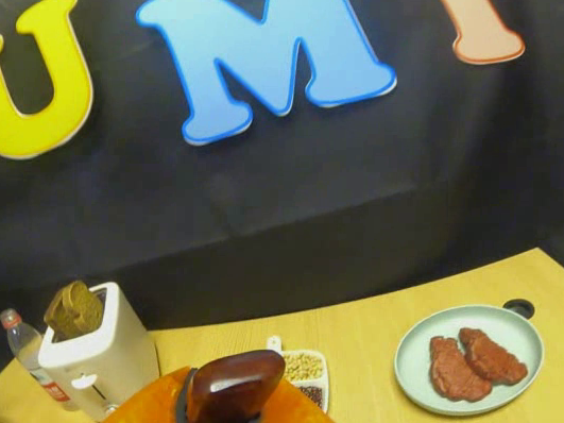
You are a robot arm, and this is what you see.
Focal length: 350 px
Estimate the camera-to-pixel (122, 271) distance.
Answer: around 53.3 centimeters
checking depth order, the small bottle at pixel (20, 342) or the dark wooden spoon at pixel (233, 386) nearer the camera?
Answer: the dark wooden spoon
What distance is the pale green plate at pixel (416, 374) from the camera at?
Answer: around 35.3 centimeters
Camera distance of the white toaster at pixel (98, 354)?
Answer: around 32.9 centimeters
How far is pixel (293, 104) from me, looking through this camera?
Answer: around 47.1 centimeters
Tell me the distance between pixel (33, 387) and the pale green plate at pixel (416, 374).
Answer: around 65.8 centimeters
